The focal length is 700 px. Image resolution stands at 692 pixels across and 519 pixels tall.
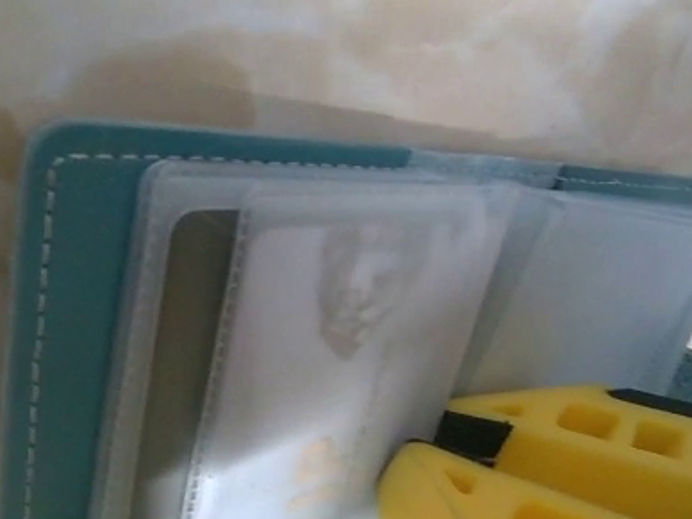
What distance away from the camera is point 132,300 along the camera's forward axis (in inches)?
3.29

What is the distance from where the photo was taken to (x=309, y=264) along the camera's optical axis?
0.095 metres

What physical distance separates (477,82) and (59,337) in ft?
0.254

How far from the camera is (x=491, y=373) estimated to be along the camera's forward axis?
0.143m

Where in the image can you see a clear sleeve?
(291, 407)

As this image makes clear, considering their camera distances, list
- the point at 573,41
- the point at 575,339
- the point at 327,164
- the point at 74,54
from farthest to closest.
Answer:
1. the point at 575,339
2. the point at 573,41
3. the point at 327,164
4. the point at 74,54

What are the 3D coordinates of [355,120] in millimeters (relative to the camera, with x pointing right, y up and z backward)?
(1, 20, -106)

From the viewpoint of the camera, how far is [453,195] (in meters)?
0.111

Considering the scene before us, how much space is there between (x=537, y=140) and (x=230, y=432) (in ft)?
0.261

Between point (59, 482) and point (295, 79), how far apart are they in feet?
0.206

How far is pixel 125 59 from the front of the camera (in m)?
0.080

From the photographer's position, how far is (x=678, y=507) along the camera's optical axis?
4.79 inches

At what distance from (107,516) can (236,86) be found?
61 mm

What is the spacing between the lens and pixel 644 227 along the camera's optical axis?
15.3cm

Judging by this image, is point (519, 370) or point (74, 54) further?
point (519, 370)

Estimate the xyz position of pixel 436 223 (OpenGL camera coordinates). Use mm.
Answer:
(14, 5, -110)

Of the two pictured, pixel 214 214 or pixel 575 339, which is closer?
pixel 214 214

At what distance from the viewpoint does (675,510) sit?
0.401 ft
